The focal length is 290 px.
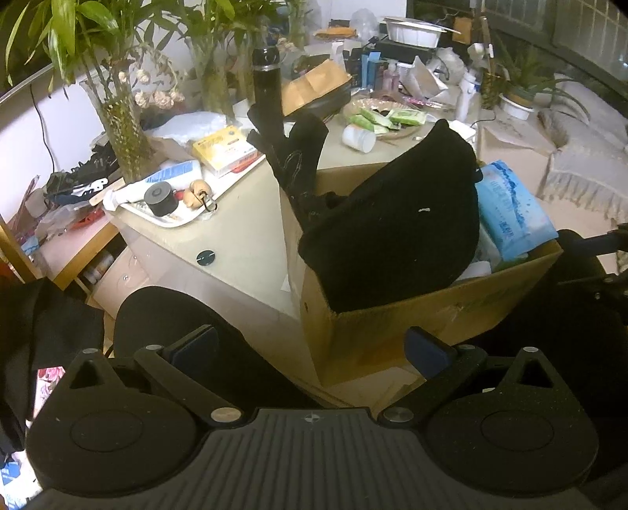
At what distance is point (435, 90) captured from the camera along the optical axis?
0.767 m

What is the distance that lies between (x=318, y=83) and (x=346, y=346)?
0.696 metres

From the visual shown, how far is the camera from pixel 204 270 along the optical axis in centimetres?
43.5

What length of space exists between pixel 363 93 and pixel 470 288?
2.846ft

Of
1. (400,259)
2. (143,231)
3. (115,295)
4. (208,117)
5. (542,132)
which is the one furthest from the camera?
(542,132)

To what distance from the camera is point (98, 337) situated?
0.392 m

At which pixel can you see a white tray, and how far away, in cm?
(177,212), 50.6 cm

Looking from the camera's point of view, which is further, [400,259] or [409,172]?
[400,259]

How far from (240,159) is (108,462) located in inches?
24.08

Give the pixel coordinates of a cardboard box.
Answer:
(397,318)

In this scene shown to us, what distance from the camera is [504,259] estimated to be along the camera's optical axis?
248mm

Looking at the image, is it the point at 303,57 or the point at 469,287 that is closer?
the point at 469,287

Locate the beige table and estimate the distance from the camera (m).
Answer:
(243,220), 0.501 m

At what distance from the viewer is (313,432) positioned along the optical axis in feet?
0.179

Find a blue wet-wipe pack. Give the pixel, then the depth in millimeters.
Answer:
[510,208], 258 millimeters

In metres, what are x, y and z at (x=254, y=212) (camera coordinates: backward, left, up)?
(-0.512, 0.101, 0.088)

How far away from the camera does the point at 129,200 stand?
51.1cm

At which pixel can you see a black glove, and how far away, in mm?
(298, 157), 191 mm

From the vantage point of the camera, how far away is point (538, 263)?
0.225 metres

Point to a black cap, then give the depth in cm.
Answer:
(397, 224), 16.0 cm

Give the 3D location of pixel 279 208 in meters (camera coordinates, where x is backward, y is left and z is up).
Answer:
(-0.515, 0.056, 0.094)

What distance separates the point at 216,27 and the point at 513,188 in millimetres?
661

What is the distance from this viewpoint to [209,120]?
1.970 feet
